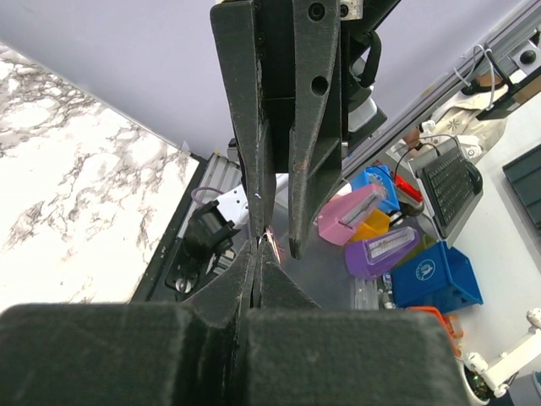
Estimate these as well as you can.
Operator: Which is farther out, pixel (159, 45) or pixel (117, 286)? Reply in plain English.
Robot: Of pixel (159, 45) and pixel (117, 286), the one sitting further away is pixel (159, 45).
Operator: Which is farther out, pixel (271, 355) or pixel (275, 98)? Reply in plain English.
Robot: Of pixel (271, 355) and pixel (275, 98), the one sitting further away is pixel (275, 98).
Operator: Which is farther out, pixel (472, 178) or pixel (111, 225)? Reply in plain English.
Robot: Of pixel (472, 178) and pixel (111, 225), the one sitting further away is pixel (472, 178).
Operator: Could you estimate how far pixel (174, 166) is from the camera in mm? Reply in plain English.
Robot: Pixel (174, 166) appears at a camera distance of 791 mm.
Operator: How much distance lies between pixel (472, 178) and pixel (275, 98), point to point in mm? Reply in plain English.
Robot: The segment joining pixel (472, 178) and pixel (275, 98) has a length of 870 mm.
